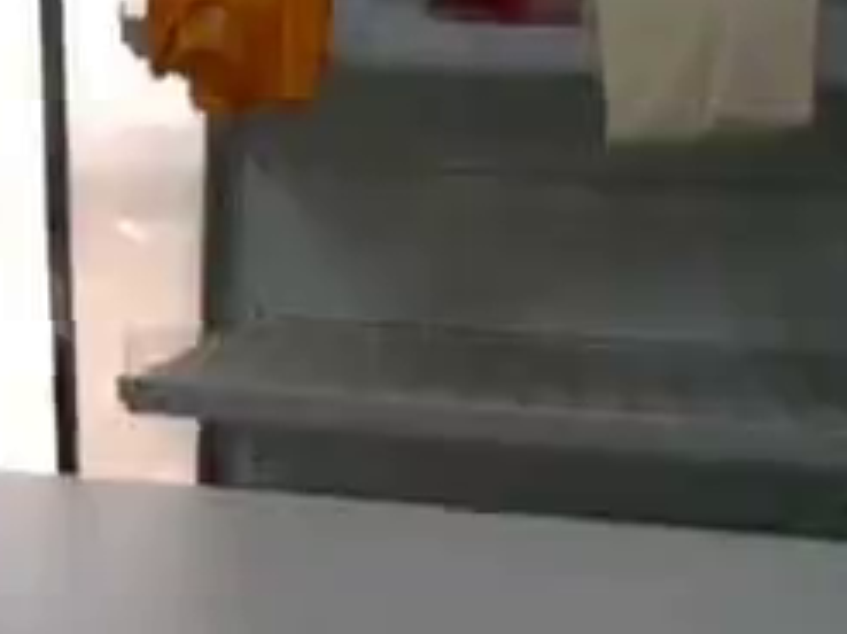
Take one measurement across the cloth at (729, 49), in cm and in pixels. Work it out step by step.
Actual span ≈ 19.4 cm
Opposite edges: (599, 55), (816, 46)
Span in pixels = √((816 − 599)² + (55 − 46)²) = 217 px
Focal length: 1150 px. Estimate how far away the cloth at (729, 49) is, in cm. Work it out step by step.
Depth = focal length × actual span / span in pixels = 1150 × 19.4 / 217 = 102.8 cm
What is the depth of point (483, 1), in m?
1.202
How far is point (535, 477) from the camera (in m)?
1.518
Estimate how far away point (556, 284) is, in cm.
147.7
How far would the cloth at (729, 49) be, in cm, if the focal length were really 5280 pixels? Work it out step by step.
Depth = focal length × actual span / span in pixels = 5280 × 19.4 / 217 = 472.0 cm
